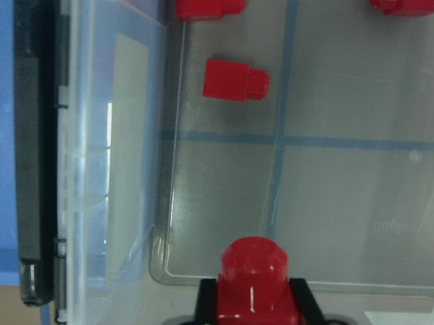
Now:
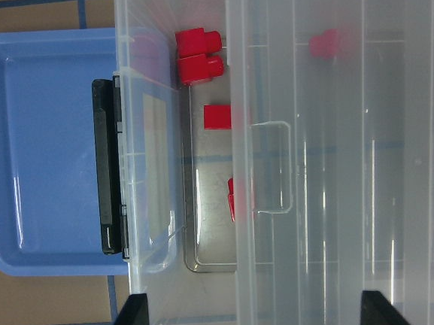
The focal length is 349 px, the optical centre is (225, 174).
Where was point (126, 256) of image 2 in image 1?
[62, 321]
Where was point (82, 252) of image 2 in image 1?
[0, 246]
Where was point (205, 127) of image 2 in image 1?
[203, 94]
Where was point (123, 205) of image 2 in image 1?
[61, 240]
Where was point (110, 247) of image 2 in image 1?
[35, 296]
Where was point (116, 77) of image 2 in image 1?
out of view
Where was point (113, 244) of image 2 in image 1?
[40, 290]
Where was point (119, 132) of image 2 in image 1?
[61, 107]
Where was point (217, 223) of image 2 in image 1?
[200, 226]
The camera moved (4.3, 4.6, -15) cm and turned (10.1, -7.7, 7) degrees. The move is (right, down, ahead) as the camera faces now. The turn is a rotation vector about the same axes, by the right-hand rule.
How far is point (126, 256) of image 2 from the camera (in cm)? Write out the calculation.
Same point in image 1: (62, 321)
Lens distortion: small
With the camera's turn undone = (62, 321) rotated by (-10.1, 7.7, -7) degrees = (126, 408)
Disparity in y = 408 − 256 = 152 px
Pixels from centre = 408 − 174 = 234 px
Depth = (focal length × move down − pixels from centre × move ahead) ÷ disparity = (349 × 4.6 − 234 × (-15)) ÷ 152 = (1605.4 − (-3510)) ÷ 152 = 5115.4 ÷ 152 = 33.7 cm
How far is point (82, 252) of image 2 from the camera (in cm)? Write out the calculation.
Same point in image 1: (0, 246)
Lens distortion: small
With the camera's turn undone = (0, 246) rotated by (-10.1, 7.7, -7) degrees = (64, 330)
Disparity in y = 330 − 252 = 78 px
Pixels from centre = 330 − 174 = 156 px
Depth = (focal length × move down − pixels from centre × move ahead) ÷ disparity = (349 × 4.6 − 156 × (-15)) ÷ 78 = (1605.4 − (-2340)) ÷ 78 = 3945.4 ÷ 78 = 50.6 cm
